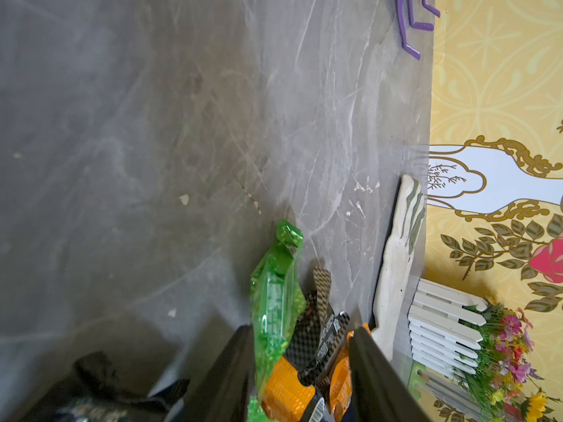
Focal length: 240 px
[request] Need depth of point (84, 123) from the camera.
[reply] Approximately 85 millimeters
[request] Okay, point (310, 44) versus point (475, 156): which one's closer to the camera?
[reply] Point (310, 44)
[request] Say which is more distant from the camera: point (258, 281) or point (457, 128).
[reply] Point (457, 128)
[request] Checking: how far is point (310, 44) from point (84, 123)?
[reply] Approximately 133 millimeters
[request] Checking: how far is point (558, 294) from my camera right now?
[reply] Approximately 421 millimeters
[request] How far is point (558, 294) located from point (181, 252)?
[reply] Approximately 652 millimeters
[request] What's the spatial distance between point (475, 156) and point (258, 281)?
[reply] Approximately 461 millimeters
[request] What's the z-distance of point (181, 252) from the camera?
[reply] Approximately 117 millimeters
